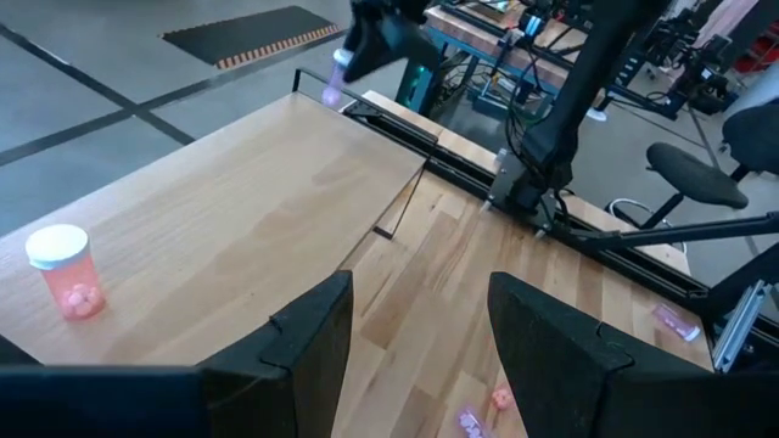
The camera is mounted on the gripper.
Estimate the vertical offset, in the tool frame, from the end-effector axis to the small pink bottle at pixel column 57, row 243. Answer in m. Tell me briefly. Move the gripper 0.03 m down.
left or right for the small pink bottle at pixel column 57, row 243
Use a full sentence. To center on the small pink bottle at pixel column 57, row 243, the arm must translate left.
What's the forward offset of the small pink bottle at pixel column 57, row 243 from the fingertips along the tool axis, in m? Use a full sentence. The fingertips would come level with the small pink bottle at pixel column 57, row 243 after a forward move of 0.10 m.
